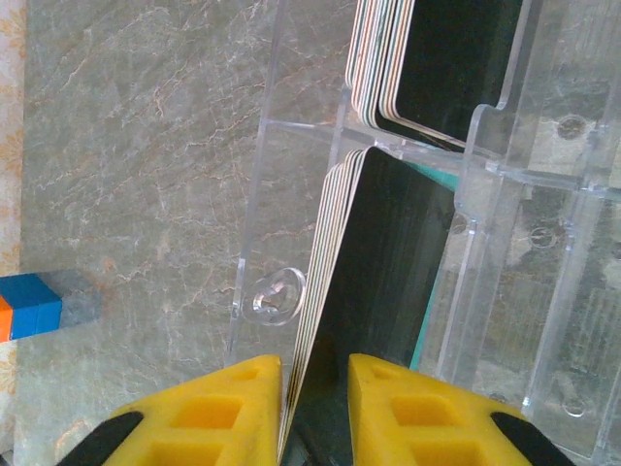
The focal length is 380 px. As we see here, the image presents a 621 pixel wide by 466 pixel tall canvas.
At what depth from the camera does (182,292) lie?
264mm

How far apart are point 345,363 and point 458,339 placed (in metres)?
0.096

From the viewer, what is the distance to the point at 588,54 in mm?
139

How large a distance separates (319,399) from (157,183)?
231mm

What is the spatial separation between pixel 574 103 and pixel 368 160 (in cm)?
11.1

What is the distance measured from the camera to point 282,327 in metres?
0.218

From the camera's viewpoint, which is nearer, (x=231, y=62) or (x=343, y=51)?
(x=343, y=51)

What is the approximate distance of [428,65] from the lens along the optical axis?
8.5 cm

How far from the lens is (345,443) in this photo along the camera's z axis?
93 millimetres

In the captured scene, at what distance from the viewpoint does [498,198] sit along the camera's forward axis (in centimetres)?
15.6

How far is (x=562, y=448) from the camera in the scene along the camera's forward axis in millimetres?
147

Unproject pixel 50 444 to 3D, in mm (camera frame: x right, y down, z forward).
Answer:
(-267, 217, 381)

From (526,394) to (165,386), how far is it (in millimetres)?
238

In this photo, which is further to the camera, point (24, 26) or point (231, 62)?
point (24, 26)

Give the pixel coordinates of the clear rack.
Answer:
(260,194)

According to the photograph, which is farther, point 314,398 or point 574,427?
point 574,427

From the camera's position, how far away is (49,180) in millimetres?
363

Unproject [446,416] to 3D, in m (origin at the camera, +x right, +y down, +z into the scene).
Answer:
(0.024, 0.034, 0.068)

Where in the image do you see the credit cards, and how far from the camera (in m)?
(335, 291), 0.084 m
